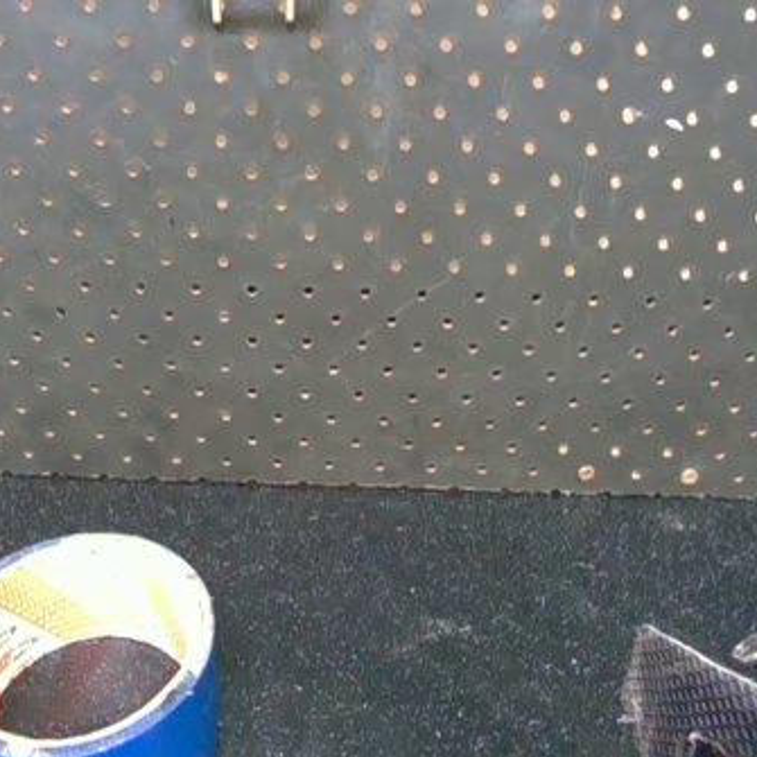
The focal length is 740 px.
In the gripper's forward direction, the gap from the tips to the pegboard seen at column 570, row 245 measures 0.244 m.
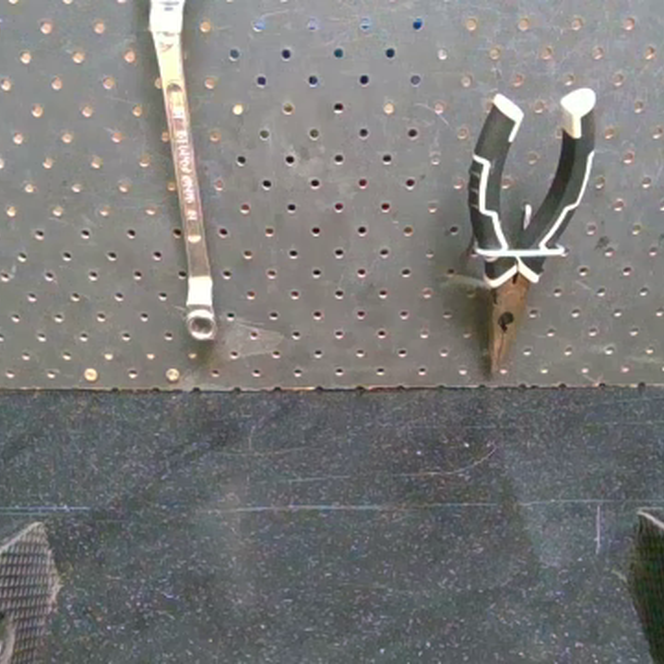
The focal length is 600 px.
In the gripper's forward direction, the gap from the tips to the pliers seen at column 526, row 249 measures 0.227 m.
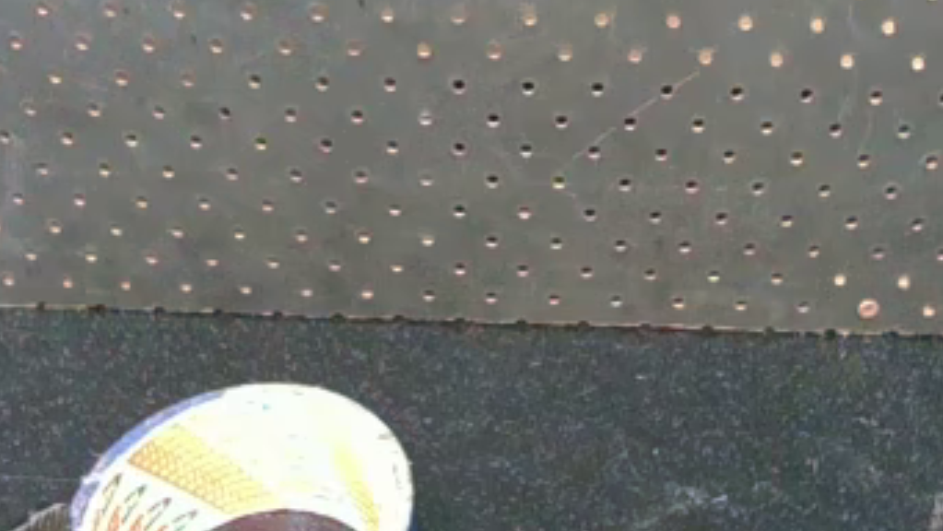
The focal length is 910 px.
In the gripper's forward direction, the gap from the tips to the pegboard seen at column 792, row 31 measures 0.244 m.
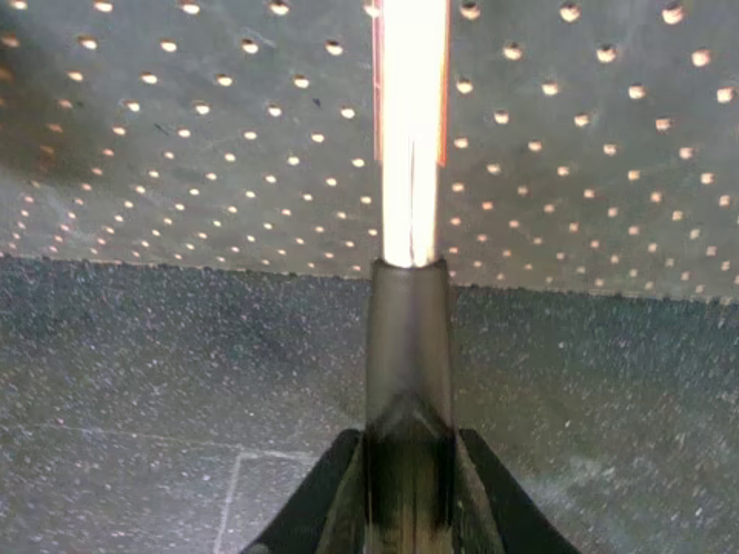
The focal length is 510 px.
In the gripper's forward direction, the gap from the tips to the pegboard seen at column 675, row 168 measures 0.105 m.
